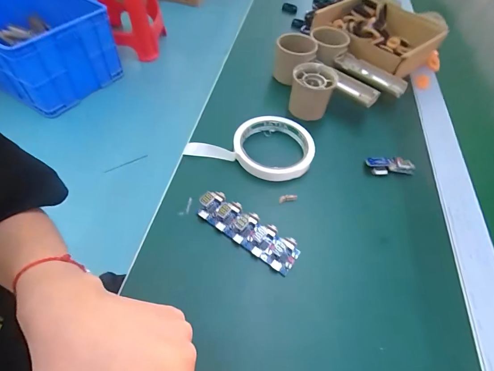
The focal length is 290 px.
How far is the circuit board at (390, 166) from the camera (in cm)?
34.4
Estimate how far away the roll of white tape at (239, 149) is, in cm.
34.7
